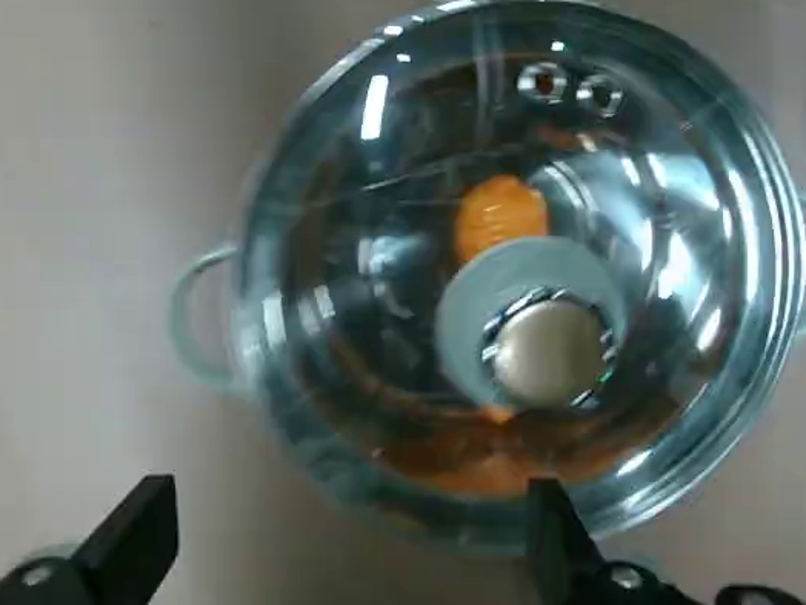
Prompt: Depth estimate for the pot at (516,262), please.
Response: Seen from the camera, the pot at (516,262) lies at a depth of 20.8cm.

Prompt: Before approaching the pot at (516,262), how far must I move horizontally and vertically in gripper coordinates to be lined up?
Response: To center the pot at (516,262) on the tool axis, the gripper moves 5.2cm right and 5.4cm up.

